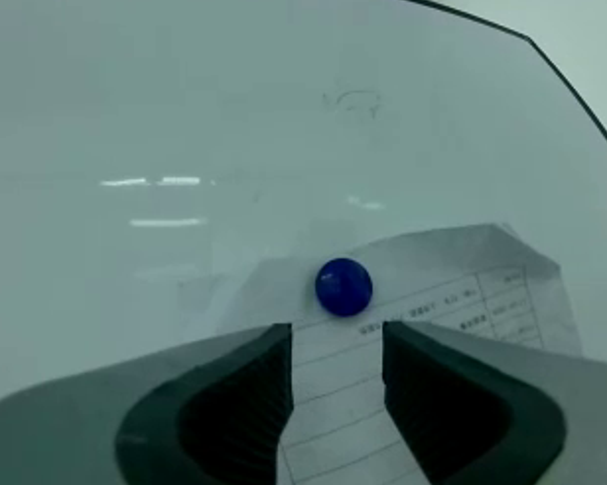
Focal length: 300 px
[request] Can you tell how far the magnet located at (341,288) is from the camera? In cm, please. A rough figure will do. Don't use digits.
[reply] Fifteen centimetres.
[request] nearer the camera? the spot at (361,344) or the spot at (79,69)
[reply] The spot at (361,344).
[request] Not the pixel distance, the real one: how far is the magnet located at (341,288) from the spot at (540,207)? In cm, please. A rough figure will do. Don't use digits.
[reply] Twenty centimetres.
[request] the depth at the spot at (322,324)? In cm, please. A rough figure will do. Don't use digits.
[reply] Fifteen centimetres.
